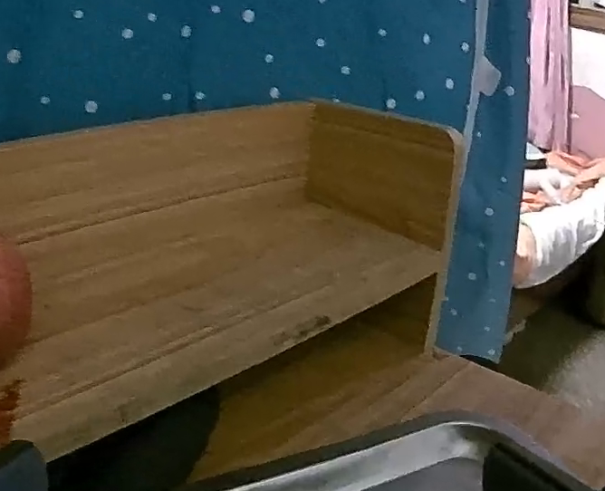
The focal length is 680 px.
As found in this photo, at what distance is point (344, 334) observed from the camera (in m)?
0.426

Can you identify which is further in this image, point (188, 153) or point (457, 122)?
point (457, 122)

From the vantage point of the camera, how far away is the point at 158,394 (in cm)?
24.9

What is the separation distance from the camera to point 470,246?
0.560 metres

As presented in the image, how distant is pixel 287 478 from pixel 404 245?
0.549 feet

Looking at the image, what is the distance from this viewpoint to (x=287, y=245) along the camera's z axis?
0.380m

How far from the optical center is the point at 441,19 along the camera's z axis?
1.518 feet

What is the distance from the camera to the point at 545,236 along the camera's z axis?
1656 millimetres

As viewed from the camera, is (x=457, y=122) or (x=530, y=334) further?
(x=530, y=334)

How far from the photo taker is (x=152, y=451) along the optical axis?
0.263 m

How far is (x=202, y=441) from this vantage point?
0.937ft

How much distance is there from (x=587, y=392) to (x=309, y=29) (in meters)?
1.621

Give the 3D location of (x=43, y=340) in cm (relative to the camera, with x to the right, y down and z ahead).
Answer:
(-10.6, 3.8, 26.2)

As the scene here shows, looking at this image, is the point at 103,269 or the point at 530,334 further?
the point at 530,334

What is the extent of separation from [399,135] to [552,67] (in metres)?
2.192

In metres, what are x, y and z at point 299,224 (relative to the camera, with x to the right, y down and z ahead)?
(-0.002, -0.013, 0.409)

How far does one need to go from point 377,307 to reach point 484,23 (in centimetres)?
23.8

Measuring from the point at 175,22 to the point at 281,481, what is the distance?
245 millimetres

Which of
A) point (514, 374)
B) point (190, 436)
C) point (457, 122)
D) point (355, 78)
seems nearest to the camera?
point (190, 436)

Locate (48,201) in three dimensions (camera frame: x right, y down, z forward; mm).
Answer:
(-121, -22, 309)

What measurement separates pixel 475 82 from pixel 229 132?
0.716ft

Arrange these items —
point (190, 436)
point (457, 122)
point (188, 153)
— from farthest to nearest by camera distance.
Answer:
1. point (457, 122)
2. point (188, 153)
3. point (190, 436)

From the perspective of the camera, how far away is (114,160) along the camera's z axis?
33.5 cm
